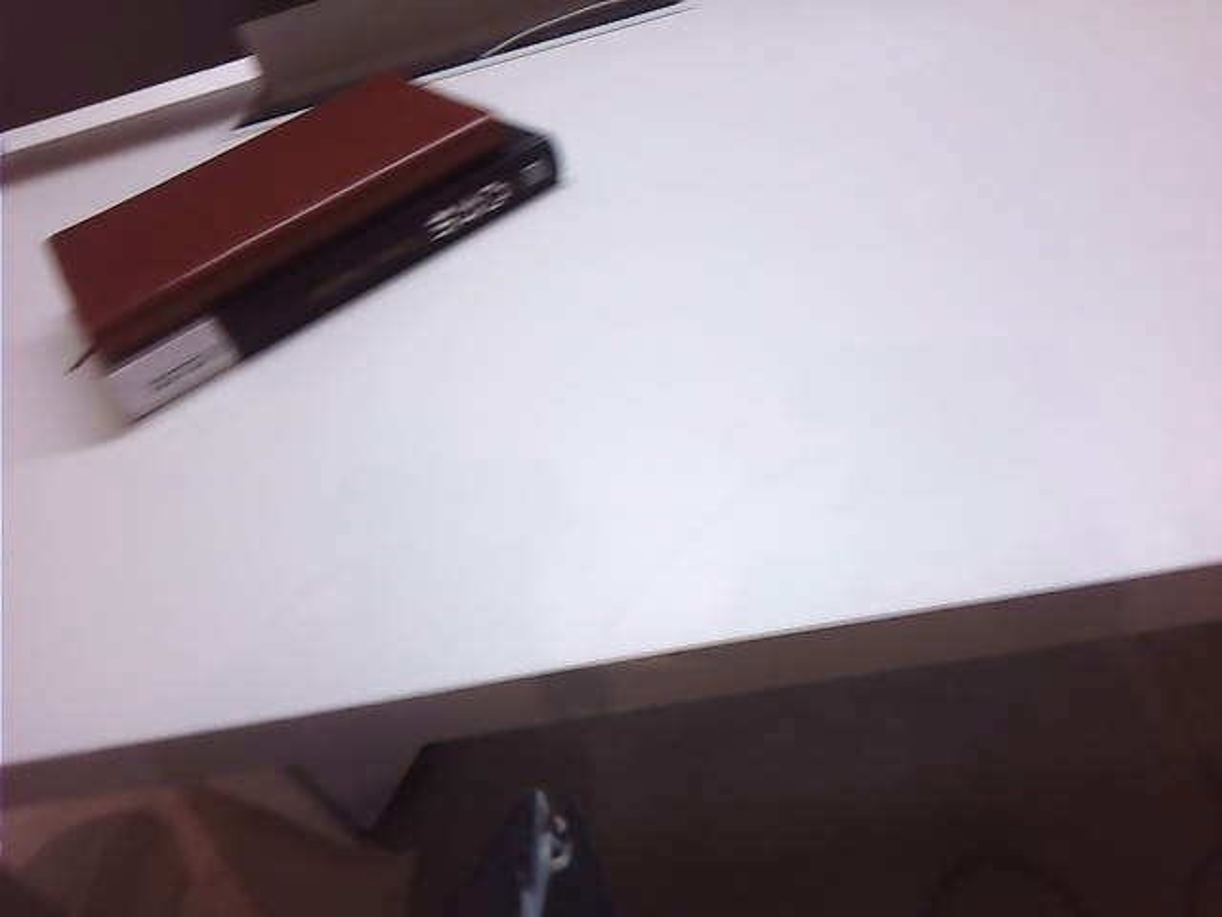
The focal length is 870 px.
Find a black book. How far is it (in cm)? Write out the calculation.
Pixel: (294, 295)
Edges: (116, 397), (550, 143)
Apparent size = sqrt((550 - 116)^2 + (397 - 143)^2) = 503 px
Real size ≈ 24.4 cm
Depth = focal length * real size / apparent size = 870 * 24.4 / 503 = 42.2 cm
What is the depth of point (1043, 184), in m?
0.35
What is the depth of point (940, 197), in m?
0.36
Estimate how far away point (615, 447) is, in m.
0.30
